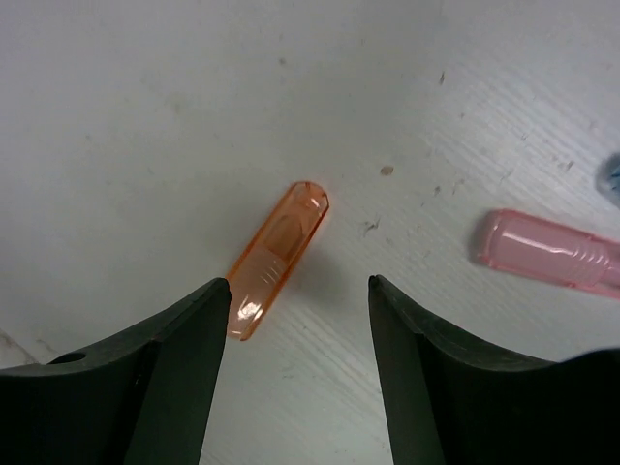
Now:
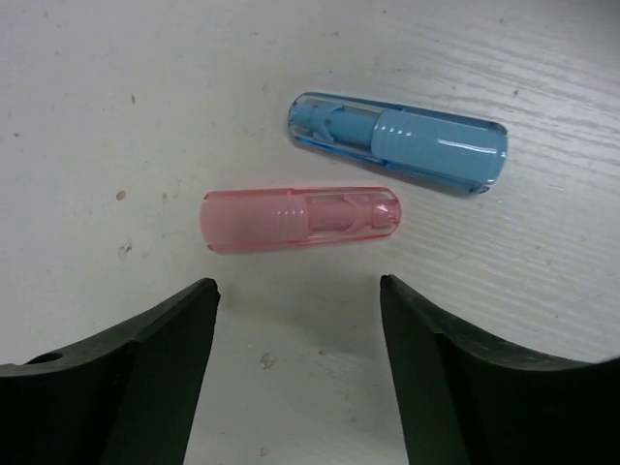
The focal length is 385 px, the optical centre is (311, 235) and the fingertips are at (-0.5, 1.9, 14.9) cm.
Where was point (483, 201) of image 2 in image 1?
out of view
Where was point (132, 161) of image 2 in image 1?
[416, 142]
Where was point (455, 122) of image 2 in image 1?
out of view
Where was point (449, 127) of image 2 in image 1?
out of view
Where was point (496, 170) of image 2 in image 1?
out of view
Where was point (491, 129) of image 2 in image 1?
out of view
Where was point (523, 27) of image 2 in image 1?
out of view
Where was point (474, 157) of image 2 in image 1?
out of view
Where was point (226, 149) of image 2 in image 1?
[526, 169]
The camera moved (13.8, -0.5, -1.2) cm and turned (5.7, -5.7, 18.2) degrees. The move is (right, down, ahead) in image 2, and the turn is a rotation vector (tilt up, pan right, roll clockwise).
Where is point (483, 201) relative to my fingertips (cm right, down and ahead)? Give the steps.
Same point in image 1: out of view, so can't triangulate
Depth by eye ≈ 15.1 cm
Right of the camera = (x - centre x) · depth / focal length = (483 - 311) · 15.1 / 385 = 6.7 cm
Down from the camera = (y - centre y) · depth / focal length = (201 - 235) · 15.1 / 385 = -1.3 cm
Offset = (right, down, depth) - fingertips = (6.7, -1.3, 15.1) - (-0.5, 1.9, 14.9) = (7.2, -3.2, 0.2) cm
Between the fingers? no
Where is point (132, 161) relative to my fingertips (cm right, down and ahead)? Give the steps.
Same point in image 1: (416, 142)
Lens distortion: small
Without the rotation = (416, 142) rotated by (-5.7, 5.7, -18.2) degrees = (426, 145)
Shift in x = 426 - 132 = 294 px
Pixels from centre = 426 - 311 = 115 px
Depth = (focal length · move right - pixels from centre · move ahead) / shift = (385 · 13.8 - 115 · (-1.2)) / 294 = (5313 - (-138)) / 294 = 5451 / 294 = 18.5 cm
Right of the camera = (x - centre x) · depth / focal length = (132 - 311) · 18.5 / 385 = -8.6 cm
Down from the camera = (y - centre y) · depth / focal length = (161 - 235) · 18.5 / 385 = -3.6 cm
Offset = (right, down, depth) - fingertips = (-8.6, -3.6, 18.5) - (-0.5, 1.9, 14.9) = (-8.1, -5.5, 3.6) cm
Between the fingers? no
